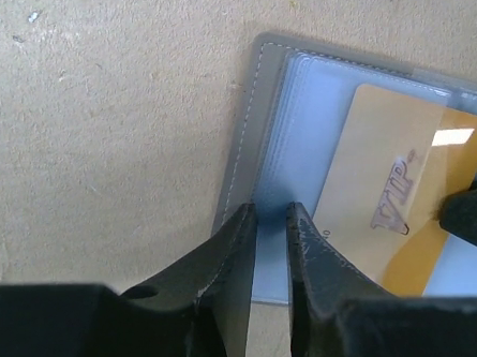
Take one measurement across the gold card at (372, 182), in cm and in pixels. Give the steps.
True size ≈ 4.5 cm
Edges: (330, 168), (439, 205)
Size in pixels = √((439 - 330)² + (205 - 168)²) = 115 px
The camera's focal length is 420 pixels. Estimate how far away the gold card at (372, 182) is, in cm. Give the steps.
Depth = focal length × true size / size in pixels = 420 × 4.5 / 115 = 16.4 cm
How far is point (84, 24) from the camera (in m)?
0.129
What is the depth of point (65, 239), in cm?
14.6
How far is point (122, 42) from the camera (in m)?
0.133
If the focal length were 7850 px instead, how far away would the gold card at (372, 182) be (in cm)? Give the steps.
Depth = focal length × true size / size in pixels = 7850 × 4.5 / 115 = 307.2 cm
